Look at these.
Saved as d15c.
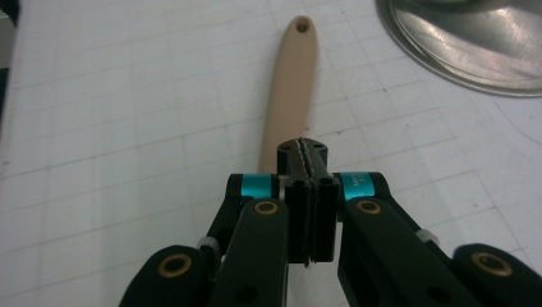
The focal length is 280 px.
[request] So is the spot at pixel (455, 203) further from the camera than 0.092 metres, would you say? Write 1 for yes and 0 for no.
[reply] 1
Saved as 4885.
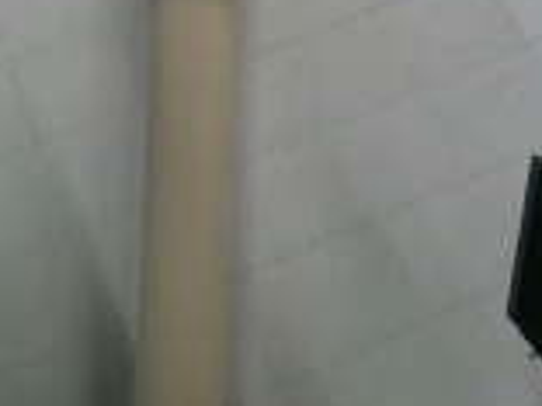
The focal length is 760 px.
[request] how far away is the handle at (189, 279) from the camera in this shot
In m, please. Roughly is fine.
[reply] Around 0.13 metres
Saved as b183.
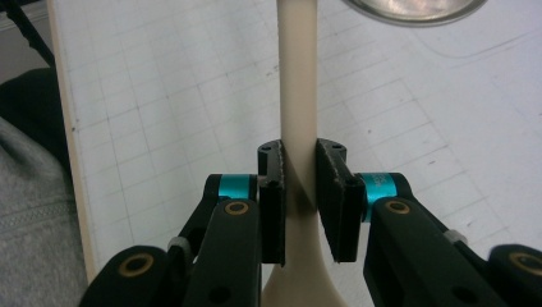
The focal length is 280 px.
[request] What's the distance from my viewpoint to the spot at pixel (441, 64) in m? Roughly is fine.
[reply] Around 0.21 metres
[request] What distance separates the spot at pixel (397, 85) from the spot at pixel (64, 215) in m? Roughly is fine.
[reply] Around 0.29 metres
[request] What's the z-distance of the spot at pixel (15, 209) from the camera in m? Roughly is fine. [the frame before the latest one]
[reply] Around 0.14 metres
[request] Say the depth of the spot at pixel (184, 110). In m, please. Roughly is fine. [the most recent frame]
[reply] Around 0.21 metres
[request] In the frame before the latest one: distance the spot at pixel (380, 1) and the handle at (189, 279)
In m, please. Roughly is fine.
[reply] Around 0.07 metres
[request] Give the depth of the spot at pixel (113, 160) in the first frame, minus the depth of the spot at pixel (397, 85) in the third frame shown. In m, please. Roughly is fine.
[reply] -0.06 metres
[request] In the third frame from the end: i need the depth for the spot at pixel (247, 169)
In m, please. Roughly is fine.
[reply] Around 0.14 metres
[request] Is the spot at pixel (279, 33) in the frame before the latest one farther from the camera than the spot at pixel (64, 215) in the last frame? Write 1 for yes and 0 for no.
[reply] 0
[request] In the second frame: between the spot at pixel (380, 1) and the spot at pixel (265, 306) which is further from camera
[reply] The spot at pixel (380, 1)
